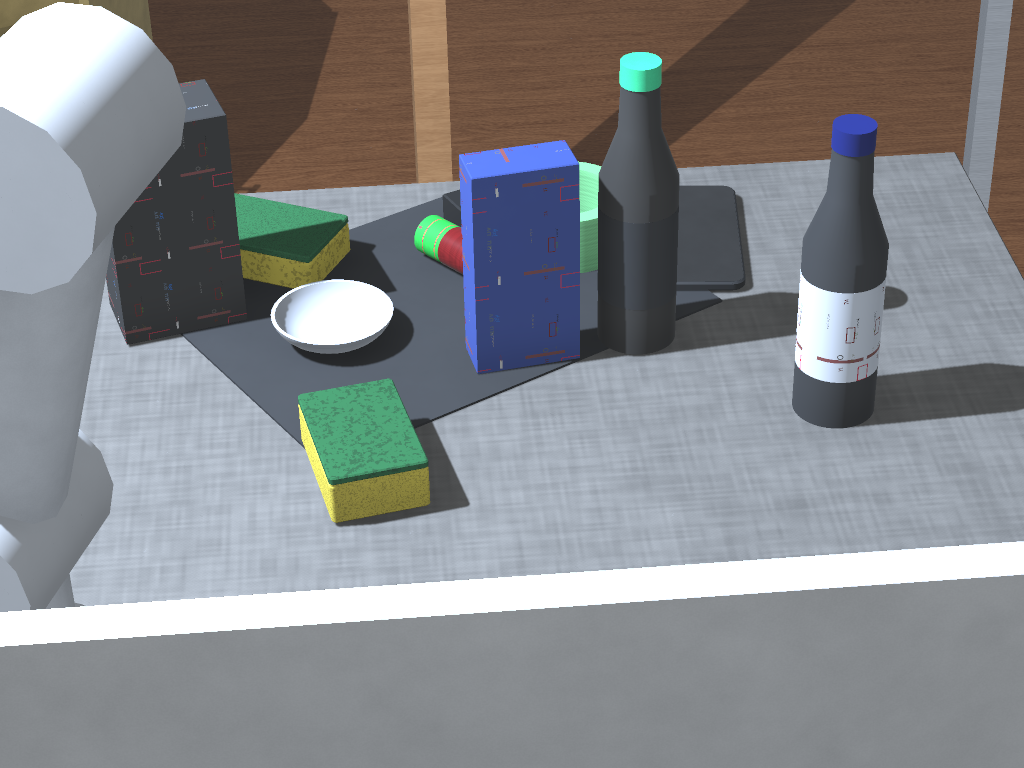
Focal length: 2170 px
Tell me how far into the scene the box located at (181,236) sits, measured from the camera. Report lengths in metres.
Roughly 1.64 m.
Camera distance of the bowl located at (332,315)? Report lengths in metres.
Roughly 1.70 m.
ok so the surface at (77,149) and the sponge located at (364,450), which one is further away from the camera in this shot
The sponge located at (364,450).
